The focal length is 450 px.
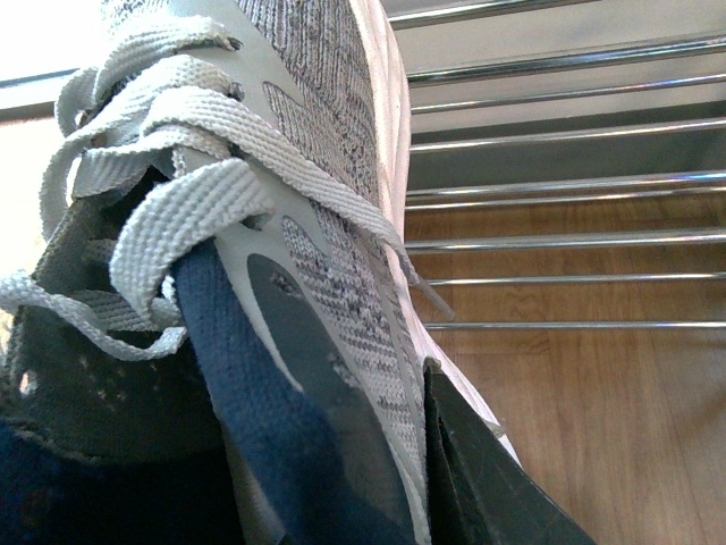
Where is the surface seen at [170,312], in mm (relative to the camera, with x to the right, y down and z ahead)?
(-32, 6, 76)

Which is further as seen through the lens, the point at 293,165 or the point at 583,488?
the point at 583,488

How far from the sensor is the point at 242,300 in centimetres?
6.1

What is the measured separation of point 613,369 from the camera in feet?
1.71

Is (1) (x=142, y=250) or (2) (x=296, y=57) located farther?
(2) (x=296, y=57)

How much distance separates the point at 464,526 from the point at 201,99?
0.07 m

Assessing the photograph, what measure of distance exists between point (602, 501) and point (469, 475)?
0.51 metres

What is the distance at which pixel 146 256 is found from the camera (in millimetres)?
65

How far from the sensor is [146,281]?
0.07 meters

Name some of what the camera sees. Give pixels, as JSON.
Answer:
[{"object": "pale laces", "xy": [183, 204]}]

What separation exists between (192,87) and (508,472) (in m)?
0.08

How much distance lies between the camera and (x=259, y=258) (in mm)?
65

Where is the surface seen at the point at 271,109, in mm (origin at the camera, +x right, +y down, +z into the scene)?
(-16, -30, 79)

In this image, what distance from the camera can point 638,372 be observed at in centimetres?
51.8

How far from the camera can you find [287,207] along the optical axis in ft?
0.23

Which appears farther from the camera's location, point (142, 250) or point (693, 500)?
point (693, 500)

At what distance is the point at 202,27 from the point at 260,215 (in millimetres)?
43

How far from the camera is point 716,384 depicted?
1.625 feet
